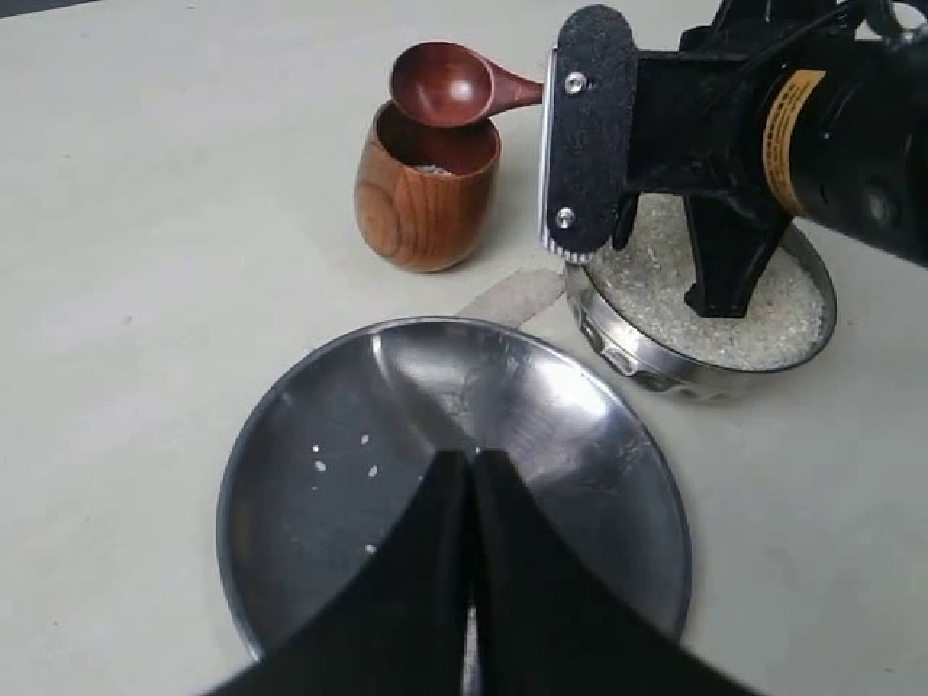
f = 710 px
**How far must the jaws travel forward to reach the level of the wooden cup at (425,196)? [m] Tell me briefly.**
Estimated 0.242 meters.

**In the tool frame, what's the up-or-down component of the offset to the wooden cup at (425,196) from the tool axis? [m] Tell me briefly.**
Go 0.005 meters up.

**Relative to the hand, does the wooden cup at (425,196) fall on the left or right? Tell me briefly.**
The answer is left.

